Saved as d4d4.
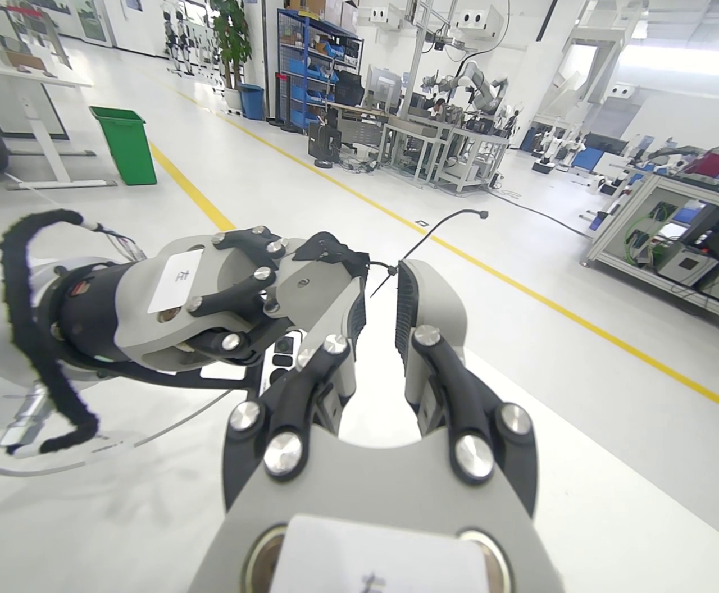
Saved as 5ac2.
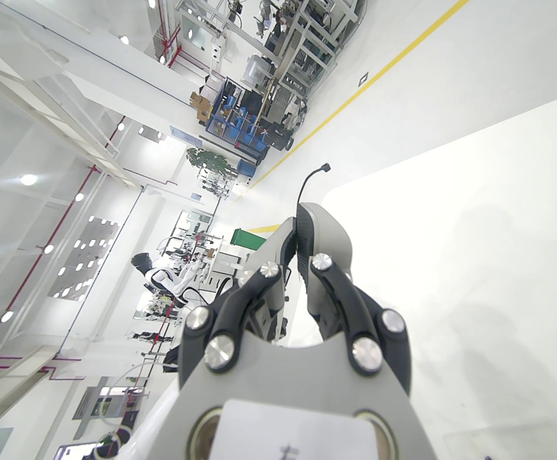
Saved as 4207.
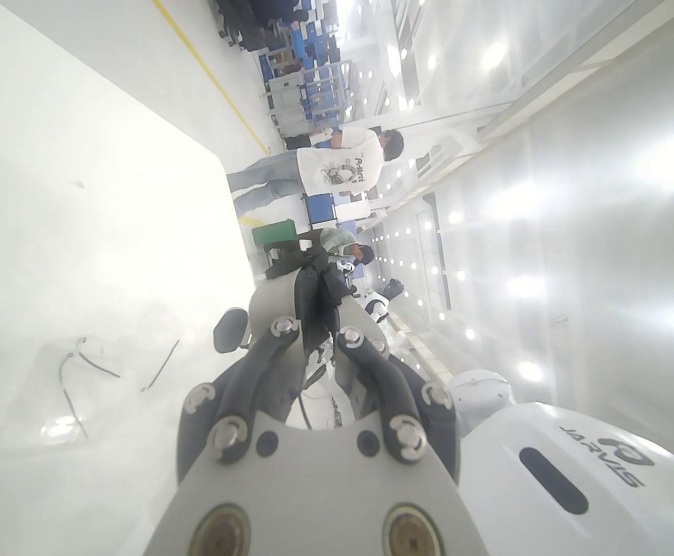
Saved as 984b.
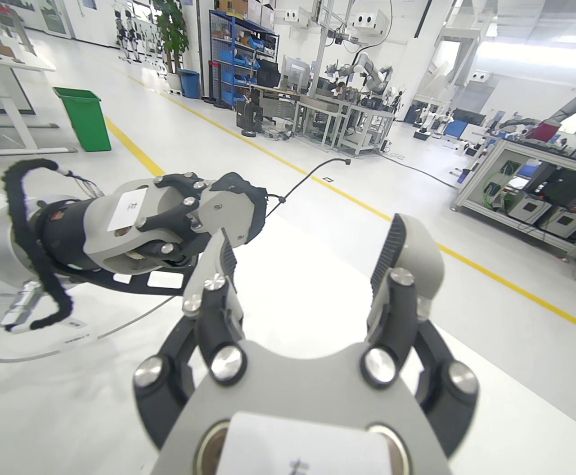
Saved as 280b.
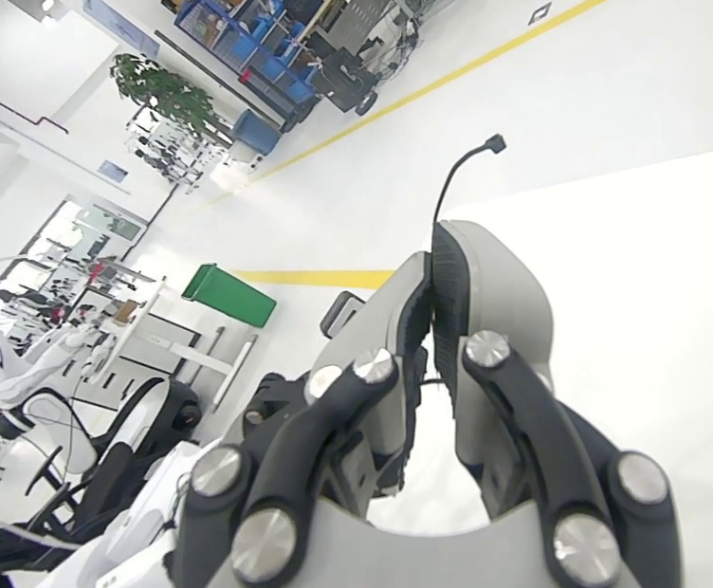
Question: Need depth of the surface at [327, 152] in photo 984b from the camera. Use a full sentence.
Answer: From the lens, the surface at [327, 152] in photo 984b is about 11.9 feet away.

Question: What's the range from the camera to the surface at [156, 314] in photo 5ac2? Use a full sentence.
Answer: The estimated depth of the surface at [156, 314] in photo 5ac2 from the camera is 15.5 feet.

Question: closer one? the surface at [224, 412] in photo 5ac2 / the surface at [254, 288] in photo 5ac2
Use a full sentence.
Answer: Comparing how far the surface at [224, 412] in photo 5ac2 and the surface at [254, 288] in photo 5ac2 are from the camera, the nearer is the surface at [224, 412] in photo 5ac2.

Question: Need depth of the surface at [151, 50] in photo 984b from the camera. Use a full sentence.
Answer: The depth at the surface at [151, 50] in photo 984b is 15.8 feet.

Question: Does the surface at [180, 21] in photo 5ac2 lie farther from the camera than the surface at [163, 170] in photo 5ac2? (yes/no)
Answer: no

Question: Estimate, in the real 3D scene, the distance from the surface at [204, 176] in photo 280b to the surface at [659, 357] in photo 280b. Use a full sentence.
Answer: The Euclidean distance from the surface at [204, 176] in photo 280b to the surface at [659, 357] in photo 280b measures 21.6 feet.

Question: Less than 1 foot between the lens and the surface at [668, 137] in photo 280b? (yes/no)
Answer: no

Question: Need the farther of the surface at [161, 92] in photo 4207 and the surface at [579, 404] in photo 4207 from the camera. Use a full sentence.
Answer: Of the two, the surface at [161, 92] in photo 4207 and the surface at [579, 404] in photo 4207, the farther is the surface at [579, 404] in photo 4207.

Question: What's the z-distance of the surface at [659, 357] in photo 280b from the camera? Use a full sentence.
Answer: The distance from the camera to the surface at [659, 357] in photo 280b comes out to 0.9 feet.

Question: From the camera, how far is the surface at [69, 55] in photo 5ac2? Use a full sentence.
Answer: The camera sees the surface at [69, 55] in photo 5ac2 at a depth of 12.3 feet.

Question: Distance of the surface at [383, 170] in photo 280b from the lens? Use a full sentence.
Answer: In camera coordinates, the surface at [383, 170] in photo 280b has a depth of 8.6 feet.

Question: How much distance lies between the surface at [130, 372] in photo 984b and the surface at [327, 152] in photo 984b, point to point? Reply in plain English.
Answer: Straight-line distance, the surface at [130, 372] in photo 984b to the surface at [327, 152] in photo 984b: 12.2 feet.

